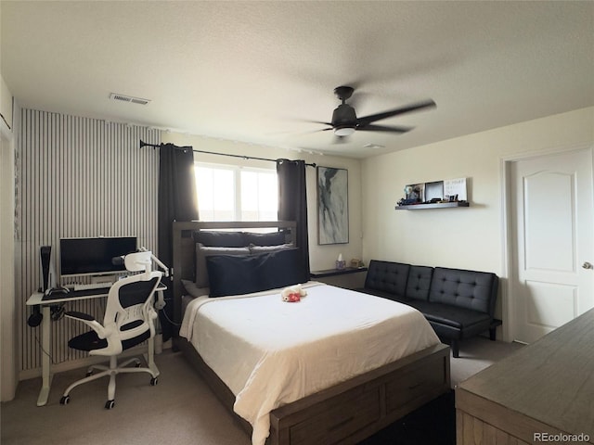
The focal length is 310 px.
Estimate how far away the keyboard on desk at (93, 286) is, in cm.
288.4
